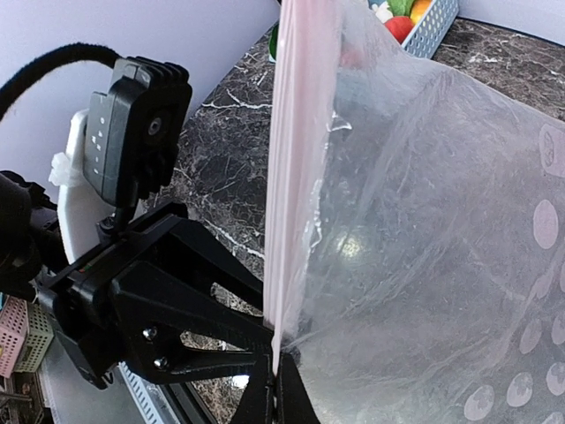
- Is pixel (498,388) nearer than 6 inches to the camera or not? (yes/no)
- no
- How far away does pixel (211,278) sit from the point where this was shot?
- roughly 5.4 inches
- What is the distance between the camera and pixel (94,310)?
- roughly 3.9 inches
- Please tell me whether pixel (60,193) or pixel (414,277) is farther from the camera.
- pixel (414,277)
